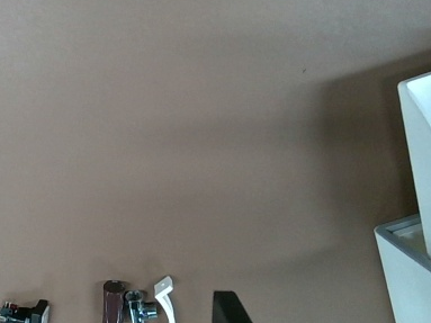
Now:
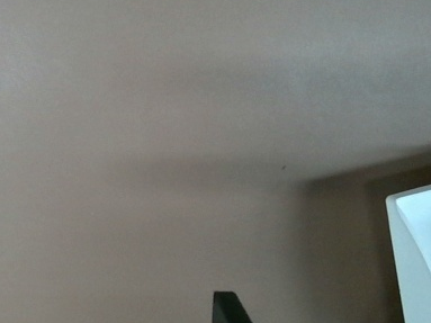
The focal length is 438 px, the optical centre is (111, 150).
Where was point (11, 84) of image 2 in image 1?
[56, 10]
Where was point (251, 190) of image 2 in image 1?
[275, 93]
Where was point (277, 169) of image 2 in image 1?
[298, 72]
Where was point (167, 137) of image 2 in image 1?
[197, 49]
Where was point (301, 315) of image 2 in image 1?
[324, 205]
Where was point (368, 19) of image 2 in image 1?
out of view
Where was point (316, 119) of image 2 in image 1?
[333, 24]
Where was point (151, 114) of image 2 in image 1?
[182, 28]
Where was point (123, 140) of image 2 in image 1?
[158, 54]
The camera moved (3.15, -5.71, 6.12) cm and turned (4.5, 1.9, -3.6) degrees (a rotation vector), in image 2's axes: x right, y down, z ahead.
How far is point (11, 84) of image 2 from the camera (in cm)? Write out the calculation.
Match in image 1: (56, 10)
Lens distortion: small
Corrected for the turn = (56, 10) rotated by (-4.5, -1.9, 3.6) degrees = (50, 43)
Disparity in y = 43 - 84 = -41 px
Pixels from centre = 43 - 150 = -107 px
Depth = (focal length * move down - pixels from centre * move ahead) / disparity = (438 * (-5.71) - (-107) * 6.12) / (-41) = (-2500.98 - (-654.84)) / (-41) = -1846.14 / (-41) = 45.0 cm
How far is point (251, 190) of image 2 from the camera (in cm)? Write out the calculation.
Match in image 1: (275, 93)
Lens distortion: small
Corrected for the turn = (275, 93) rotated by (-4.5, -1.9, 3.6) degrees = (260, 138)
Disparity in y = 138 - 190 = -52 px
Pixels from centre = 138 - 150 = -12 px
Depth = (focal length * move down - pixels from centre * move ahead) / disparity = (438 * (-5.71) - (-12) * 6.12) / (-52) = (-2500.98 - (-73.44)) / (-52) = -2427.54 / (-52) = 46.7 cm
